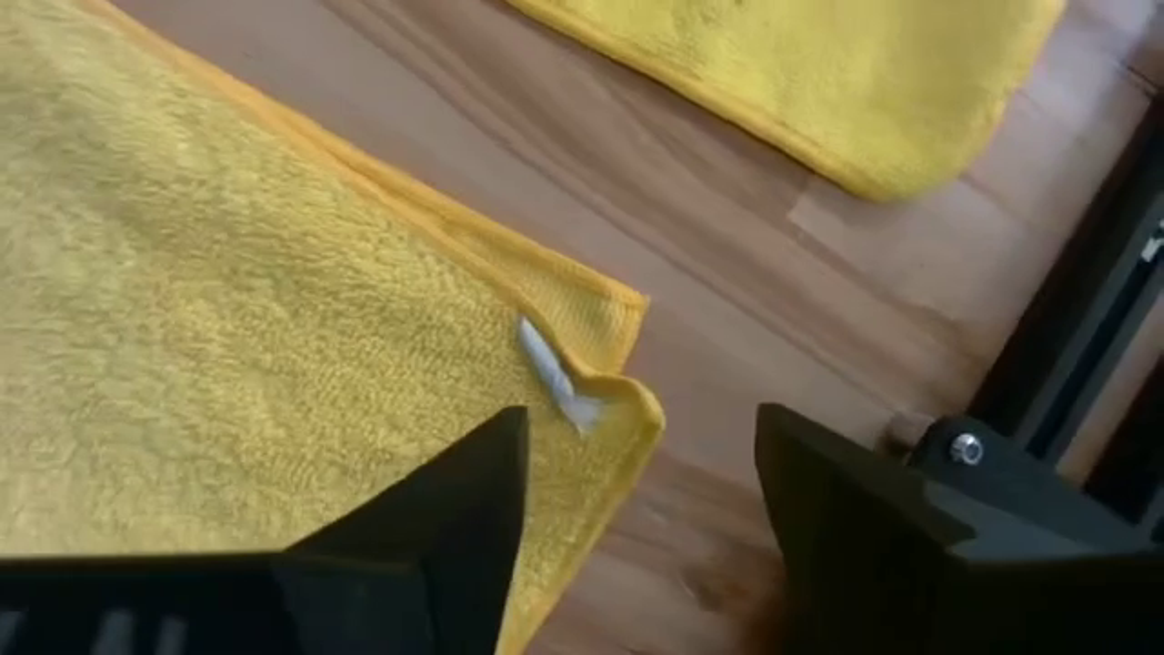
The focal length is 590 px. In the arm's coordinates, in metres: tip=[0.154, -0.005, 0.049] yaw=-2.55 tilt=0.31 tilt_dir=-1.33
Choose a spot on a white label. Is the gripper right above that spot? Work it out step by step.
White label: pixel (553, 372)
Where the gripper would land: (601, 378)
Error right in the picture: about -0.013 m
Error up in the picture: about 0.002 m
Picture right, in the arm's axes = (cos(yaw), sin(yaw)) = (cos(-2.55), sin(-2.55)) = (-0.830, -0.558)
Picture up, in the arm's axes = (-sin(yaw), cos(yaw)) = (0.558, -0.830)
Move = error right * picture right + error up * picture up = -0.013 * (-0.830, -0.558) + 0.002 * (0.558, -0.830) = (0.012, 0.006) m
Goal = tip + move = (0.154, -0.005) + (0.012, 0.006) = (0.166, 0.001) m
Distance to move = sqrt(0.012^2 + 0.006^2) = 0.013 m
Lined up (within 0.02 m)? 0.013 < 0.02, so yes
